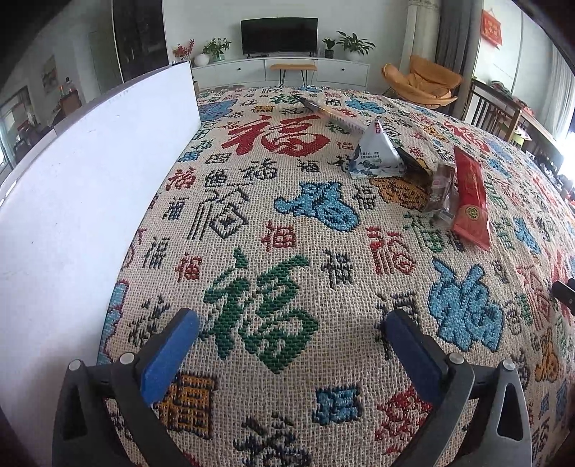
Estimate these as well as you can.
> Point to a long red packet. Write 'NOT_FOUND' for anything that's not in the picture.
x=470, y=196
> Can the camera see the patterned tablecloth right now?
Yep.
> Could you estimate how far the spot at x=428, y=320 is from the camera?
The distance from the camera to the spot at x=428, y=320 is 108 millimeters.
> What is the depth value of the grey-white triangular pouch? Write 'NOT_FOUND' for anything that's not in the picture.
Relative to the camera, the grey-white triangular pouch sits at a depth of 170 millimeters.
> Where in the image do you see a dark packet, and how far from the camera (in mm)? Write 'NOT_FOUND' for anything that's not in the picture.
x=413, y=161, 181 millimeters
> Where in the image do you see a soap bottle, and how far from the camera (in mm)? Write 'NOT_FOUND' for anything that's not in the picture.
NOT_FOUND
